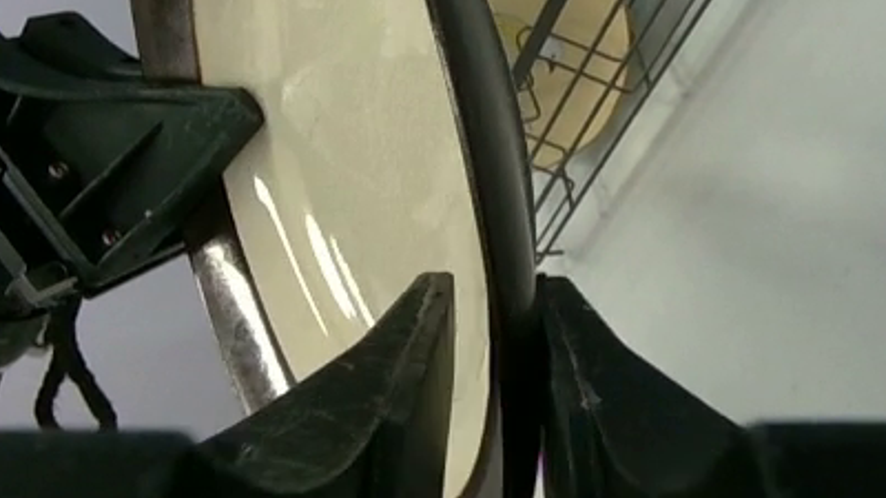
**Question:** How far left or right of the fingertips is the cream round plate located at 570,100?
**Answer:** Best guess: 1.9 in to the right.

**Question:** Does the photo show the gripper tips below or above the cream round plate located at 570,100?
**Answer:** In the photo, the gripper tips are below the cream round plate located at 570,100.

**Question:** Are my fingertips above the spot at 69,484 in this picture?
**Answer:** Yes.

